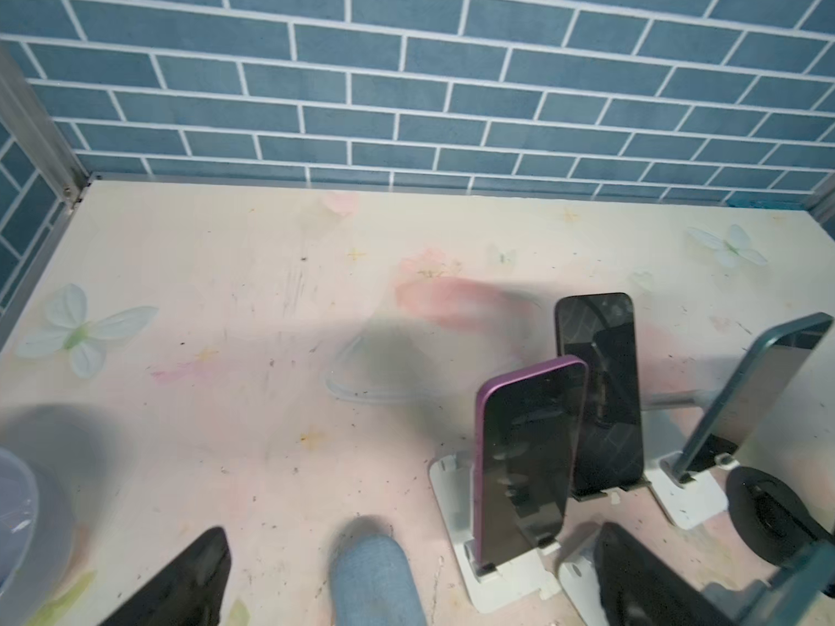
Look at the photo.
Which way, left or right, should you tell someone standing behind the camera and facing the same way to turn so the black phone at (597,317) is straight ahead? Right.
Would a sideways shift to the camera's left take the gripper away from or toward the purple phone at (531,402)? Away from.
